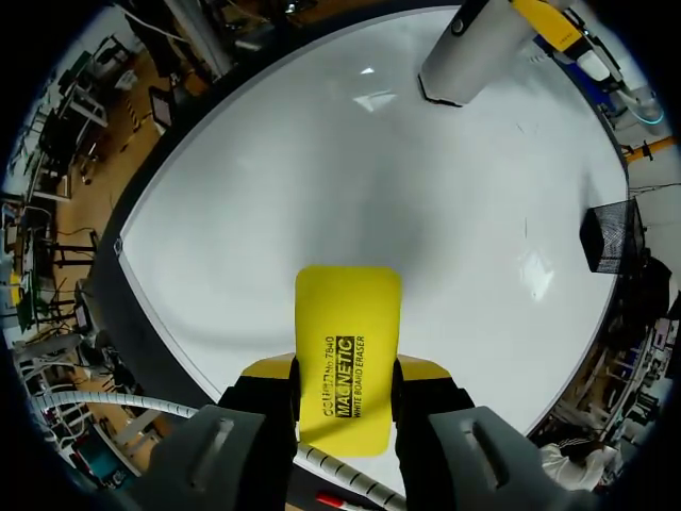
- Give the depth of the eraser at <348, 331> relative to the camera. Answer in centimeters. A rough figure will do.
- 10 centimeters
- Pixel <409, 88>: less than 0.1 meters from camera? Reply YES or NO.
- NO
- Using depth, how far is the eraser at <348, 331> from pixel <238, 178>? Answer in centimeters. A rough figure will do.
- 16 centimeters
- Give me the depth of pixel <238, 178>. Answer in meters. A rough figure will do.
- 0.17 meters
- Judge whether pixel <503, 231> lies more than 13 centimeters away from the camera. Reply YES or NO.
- YES
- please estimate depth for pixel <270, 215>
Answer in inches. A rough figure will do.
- 7 inches
